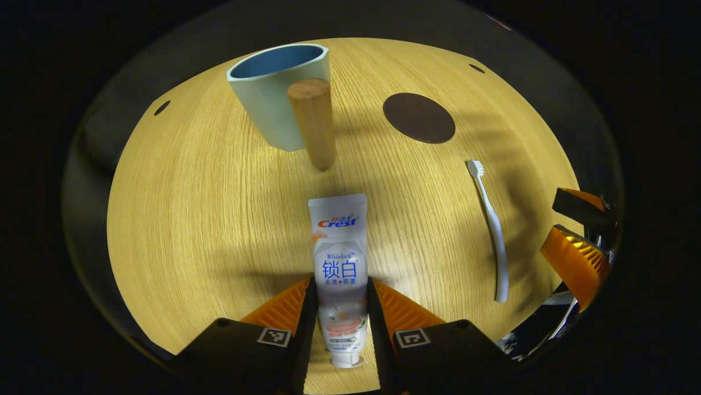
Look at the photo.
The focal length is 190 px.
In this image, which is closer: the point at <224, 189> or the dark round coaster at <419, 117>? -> point at <224, 189>
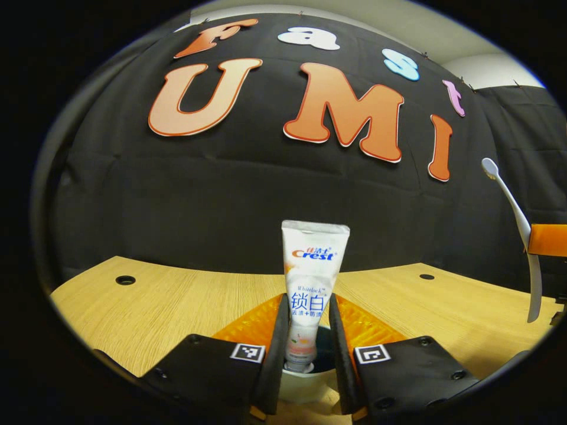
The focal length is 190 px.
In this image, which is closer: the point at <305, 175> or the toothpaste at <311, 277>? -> toothpaste at <311, 277>
